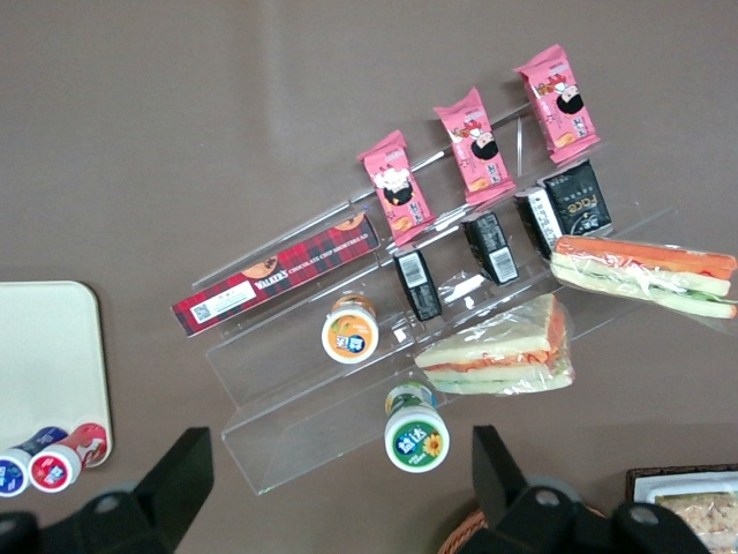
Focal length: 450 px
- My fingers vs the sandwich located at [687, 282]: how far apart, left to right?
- Right: 10.3 inches.
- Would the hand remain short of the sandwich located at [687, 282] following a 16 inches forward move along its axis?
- No.
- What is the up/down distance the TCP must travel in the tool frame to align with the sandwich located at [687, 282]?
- Up: 0.9 inches.
